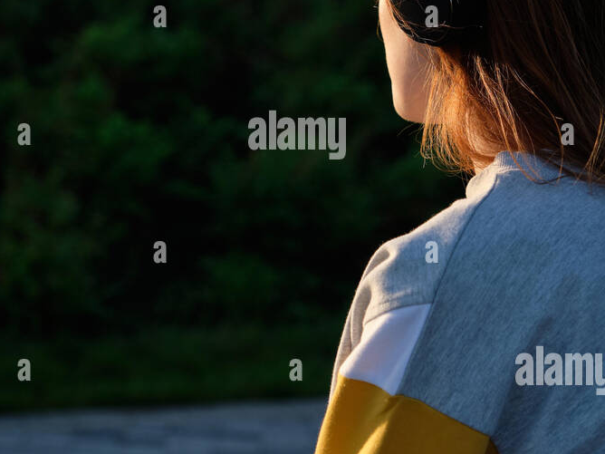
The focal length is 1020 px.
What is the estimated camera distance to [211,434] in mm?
4902

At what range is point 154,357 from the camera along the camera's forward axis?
5.71 meters

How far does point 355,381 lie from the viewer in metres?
1.03

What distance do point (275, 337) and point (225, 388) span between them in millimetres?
655

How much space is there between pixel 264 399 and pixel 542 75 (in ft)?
14.5

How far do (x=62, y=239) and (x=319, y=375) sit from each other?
1.65 meters

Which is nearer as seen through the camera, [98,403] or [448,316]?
[448,316]

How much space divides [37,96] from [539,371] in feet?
19.2

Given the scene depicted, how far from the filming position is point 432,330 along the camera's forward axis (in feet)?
3.33

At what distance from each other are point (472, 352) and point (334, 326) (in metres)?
5.19

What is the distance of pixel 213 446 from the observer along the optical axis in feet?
15.6

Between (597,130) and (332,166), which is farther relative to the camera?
(332,166)

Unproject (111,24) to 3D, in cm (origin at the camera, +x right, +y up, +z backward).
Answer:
(-133, 141, -709)

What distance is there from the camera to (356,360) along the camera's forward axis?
103cm

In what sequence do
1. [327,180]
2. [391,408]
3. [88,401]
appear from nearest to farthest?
[391,408] < [88,401] < [327,180]

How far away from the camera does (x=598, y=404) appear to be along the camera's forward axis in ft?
3.44

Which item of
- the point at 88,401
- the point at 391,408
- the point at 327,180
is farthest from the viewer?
the point at 327,180

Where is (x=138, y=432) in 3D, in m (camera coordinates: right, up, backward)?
(-0.78, -0.97, -4.90)

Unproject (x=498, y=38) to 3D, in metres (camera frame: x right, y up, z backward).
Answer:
(0.23, 0.22, -1.18)

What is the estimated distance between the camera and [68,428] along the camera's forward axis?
4.92m

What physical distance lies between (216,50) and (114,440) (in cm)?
348

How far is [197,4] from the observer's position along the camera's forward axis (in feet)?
24.7

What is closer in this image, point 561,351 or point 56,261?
point 561,351
